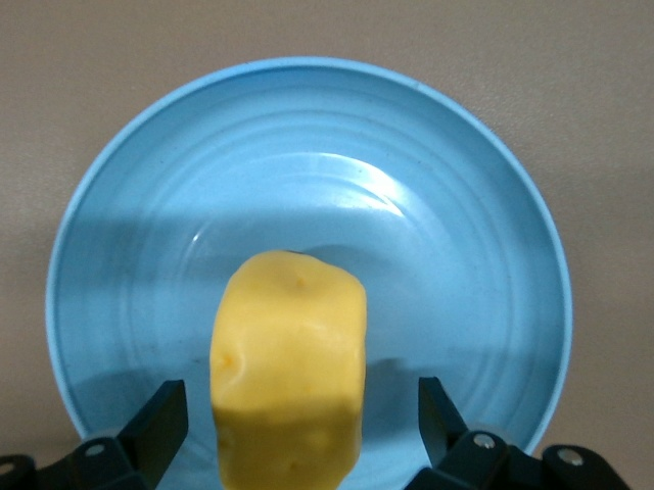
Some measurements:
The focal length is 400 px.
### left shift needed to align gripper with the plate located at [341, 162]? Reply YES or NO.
NO

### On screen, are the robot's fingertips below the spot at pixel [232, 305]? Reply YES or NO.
YES

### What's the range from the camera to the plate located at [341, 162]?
15.8 cm

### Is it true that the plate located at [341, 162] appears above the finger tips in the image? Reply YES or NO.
YES

